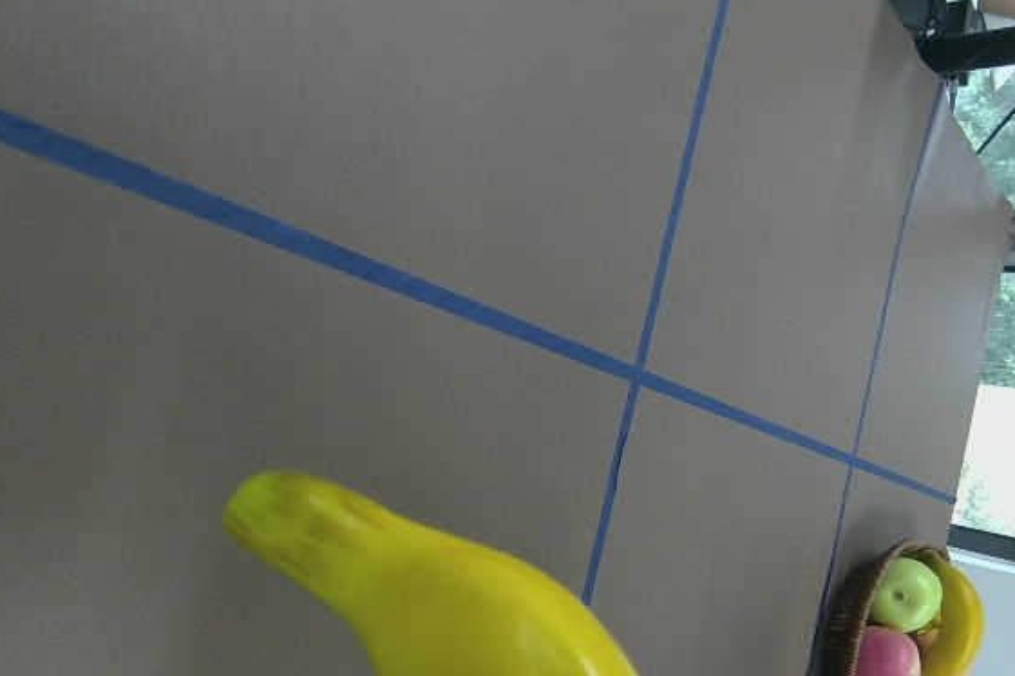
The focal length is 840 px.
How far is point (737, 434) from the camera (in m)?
0.642
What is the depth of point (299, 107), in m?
0.336
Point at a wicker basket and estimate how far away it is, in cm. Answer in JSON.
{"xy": [851, 610], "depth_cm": 83.2}
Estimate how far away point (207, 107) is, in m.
0.308
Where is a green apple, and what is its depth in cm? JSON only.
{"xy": [907, 600], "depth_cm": 83.6}
